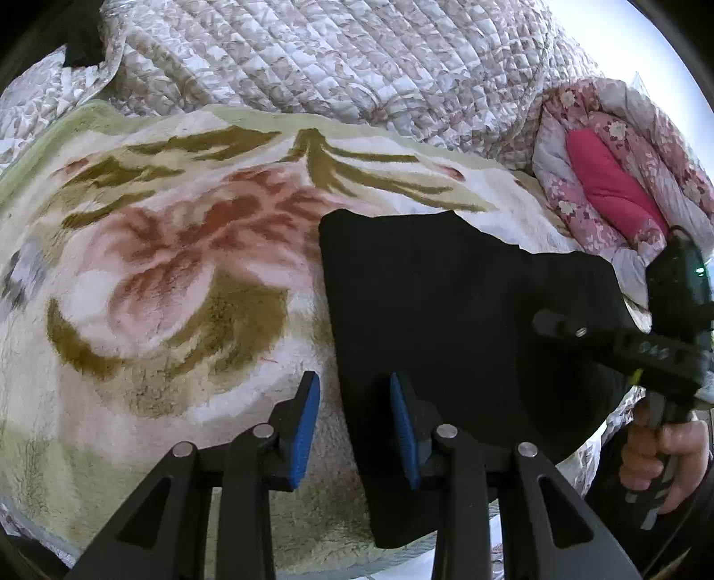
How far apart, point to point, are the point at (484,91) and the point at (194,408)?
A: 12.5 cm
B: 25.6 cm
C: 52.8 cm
C

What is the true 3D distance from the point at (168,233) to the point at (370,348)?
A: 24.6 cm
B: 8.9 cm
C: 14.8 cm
C

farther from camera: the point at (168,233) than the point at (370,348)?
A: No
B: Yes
B

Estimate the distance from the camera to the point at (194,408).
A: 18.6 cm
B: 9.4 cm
B

